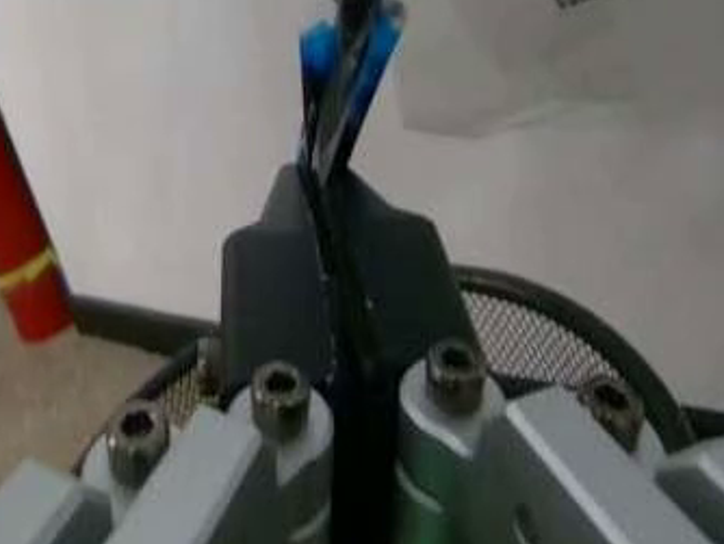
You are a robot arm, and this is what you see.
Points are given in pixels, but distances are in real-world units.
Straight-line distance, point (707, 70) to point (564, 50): 3 inches.
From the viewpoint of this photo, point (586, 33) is 16 inches away.
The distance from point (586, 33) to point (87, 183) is 23 inches.
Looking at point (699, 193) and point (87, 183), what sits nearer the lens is point (699, 193).
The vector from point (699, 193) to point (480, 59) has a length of 6 inches.
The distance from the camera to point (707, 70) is 17 inches.
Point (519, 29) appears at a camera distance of 17 inches.
